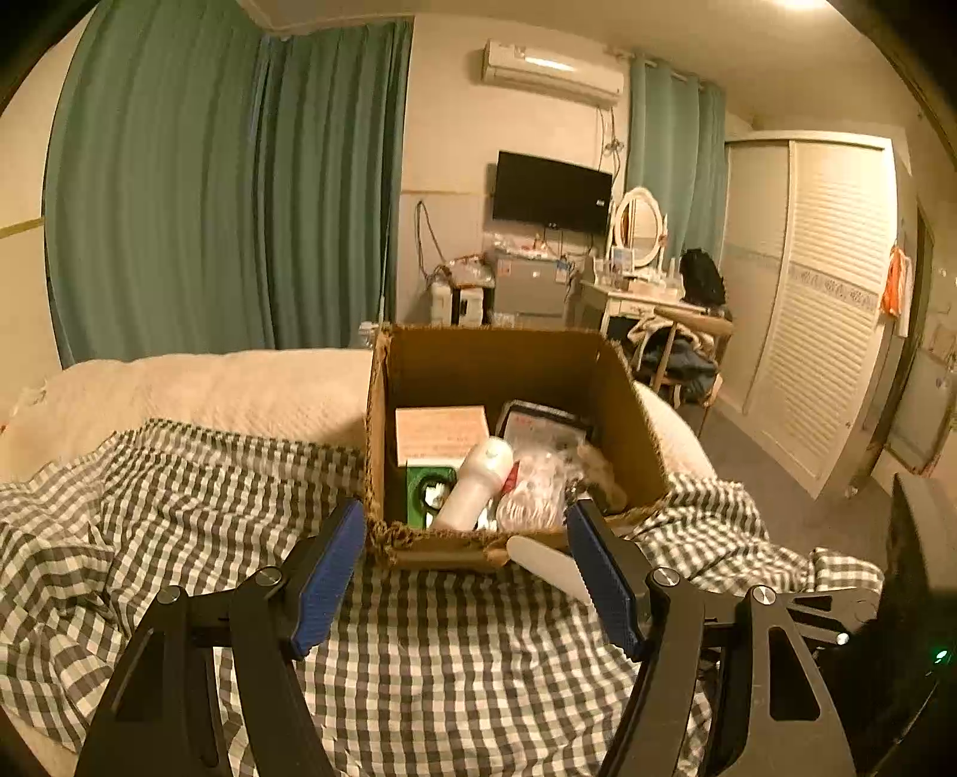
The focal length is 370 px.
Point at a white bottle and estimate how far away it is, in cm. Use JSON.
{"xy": [483, 473], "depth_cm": 30.1}
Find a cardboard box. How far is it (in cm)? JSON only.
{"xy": [573, 370], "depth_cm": 44.1}
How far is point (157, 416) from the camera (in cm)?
40.7
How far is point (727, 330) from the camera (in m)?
1.319
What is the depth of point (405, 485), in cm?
34.3
